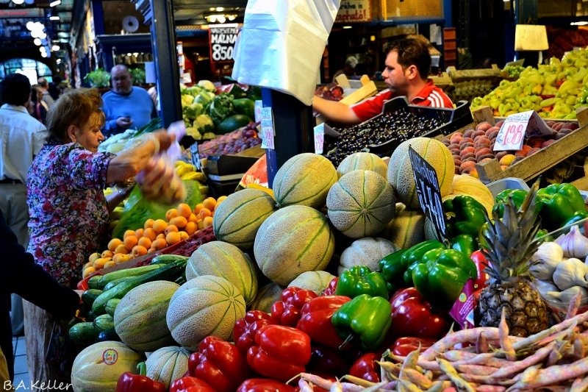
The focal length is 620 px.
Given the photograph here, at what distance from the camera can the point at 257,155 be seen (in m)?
5.34

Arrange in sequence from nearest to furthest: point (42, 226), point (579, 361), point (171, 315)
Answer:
1. point (579, 361)
2. point (171, 315)
3. point (42, 226)

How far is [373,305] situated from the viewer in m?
1.55

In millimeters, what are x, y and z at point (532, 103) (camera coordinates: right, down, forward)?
(2115, -821, 5520)

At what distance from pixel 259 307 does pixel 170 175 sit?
0.81 metres

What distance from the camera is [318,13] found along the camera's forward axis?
2912 mm

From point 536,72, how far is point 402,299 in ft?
17.0

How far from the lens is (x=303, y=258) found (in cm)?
221

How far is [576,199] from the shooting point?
2.10 meters

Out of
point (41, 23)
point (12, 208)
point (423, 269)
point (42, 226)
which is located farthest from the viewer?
point (41, 23)

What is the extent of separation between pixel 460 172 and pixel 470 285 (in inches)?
88.3

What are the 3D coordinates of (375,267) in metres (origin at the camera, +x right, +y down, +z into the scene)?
(0.28, 0.24, 2.13)

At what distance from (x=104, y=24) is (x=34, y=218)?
41.2 feet

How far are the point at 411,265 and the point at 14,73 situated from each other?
6.42m

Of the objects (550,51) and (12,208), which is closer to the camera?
(12,208)

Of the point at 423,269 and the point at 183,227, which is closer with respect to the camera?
the point at 423,269

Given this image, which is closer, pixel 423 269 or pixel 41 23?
pixel 423 269

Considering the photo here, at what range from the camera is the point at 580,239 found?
1.58 metres

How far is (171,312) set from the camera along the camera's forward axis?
6.62 feet

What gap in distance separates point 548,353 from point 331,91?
18.4 ft

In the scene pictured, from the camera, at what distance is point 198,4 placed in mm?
5418

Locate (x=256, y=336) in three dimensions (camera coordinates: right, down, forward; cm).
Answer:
(-10, 36, 161)

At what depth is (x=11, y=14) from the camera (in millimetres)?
30484
